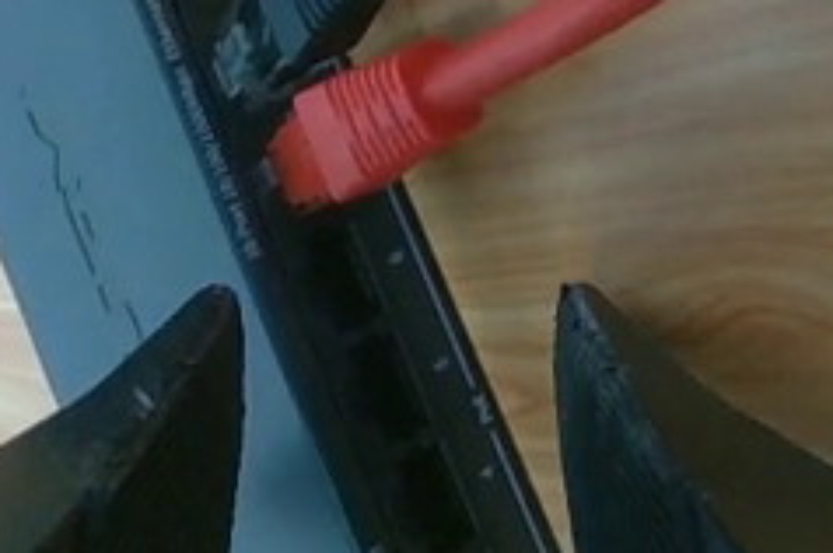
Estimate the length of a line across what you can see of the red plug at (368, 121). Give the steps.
Physical size ≈ 1.4 cm
Edges: (344, 70), (396, 180)
Apparent size = √((396 − 344)² + (180 − 70)²) = 122 px
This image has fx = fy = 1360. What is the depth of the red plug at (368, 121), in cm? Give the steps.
Distance = focal length × physical size ÷ apparent size = 1360 × 1.4 ÷ 122 = 15.6 cm
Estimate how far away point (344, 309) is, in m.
0.167
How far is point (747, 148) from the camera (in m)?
0.125
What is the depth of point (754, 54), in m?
0.121
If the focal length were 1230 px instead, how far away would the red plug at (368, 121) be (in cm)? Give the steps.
Distance = focal length × physical size ÷ apparent size = 1230 × 1.4 ÷ 122 = 14.1 cm
